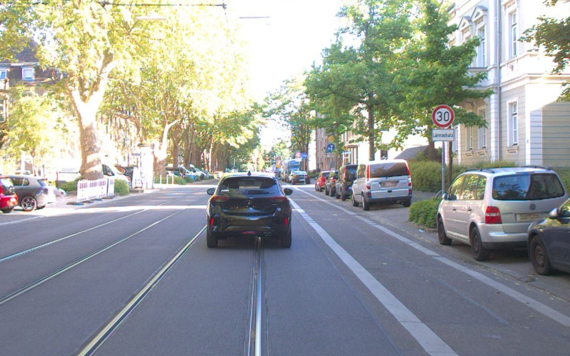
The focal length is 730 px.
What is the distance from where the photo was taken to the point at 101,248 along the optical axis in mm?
14639

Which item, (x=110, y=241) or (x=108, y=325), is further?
(x=110, y=241)

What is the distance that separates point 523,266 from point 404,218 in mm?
11288

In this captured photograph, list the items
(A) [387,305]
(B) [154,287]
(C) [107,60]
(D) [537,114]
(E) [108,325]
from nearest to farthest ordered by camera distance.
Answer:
(E) [108,325] < (A) [387,305] < (B) [154,287] < (D) [537,114] < (C) [107,60]

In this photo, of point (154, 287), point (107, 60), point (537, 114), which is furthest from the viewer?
point (107, 60)

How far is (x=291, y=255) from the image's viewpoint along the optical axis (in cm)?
1328

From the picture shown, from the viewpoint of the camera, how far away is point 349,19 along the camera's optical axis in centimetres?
3400

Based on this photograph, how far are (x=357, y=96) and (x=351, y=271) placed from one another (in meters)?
22.8

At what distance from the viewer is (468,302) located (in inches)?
356

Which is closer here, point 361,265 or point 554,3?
point 361,265

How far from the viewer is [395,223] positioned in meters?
22.6

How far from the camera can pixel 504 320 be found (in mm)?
7991

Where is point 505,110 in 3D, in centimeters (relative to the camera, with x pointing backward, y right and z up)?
(-3277, 989, 289)

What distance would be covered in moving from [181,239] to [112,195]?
92.9ft

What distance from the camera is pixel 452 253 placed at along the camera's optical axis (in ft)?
48.5

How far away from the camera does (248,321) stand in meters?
7.55

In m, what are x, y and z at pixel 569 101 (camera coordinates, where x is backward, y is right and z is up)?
(-29.59, 11.55, 2.97)

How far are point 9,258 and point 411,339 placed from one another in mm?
8858

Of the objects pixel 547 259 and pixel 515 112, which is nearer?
pixel 547 259

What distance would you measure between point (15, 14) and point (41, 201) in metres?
13.3

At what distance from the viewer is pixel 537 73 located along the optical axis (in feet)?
96.6

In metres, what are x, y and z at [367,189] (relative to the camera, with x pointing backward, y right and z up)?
(-28.53, 3.23, -0.42)

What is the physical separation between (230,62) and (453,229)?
204 feet
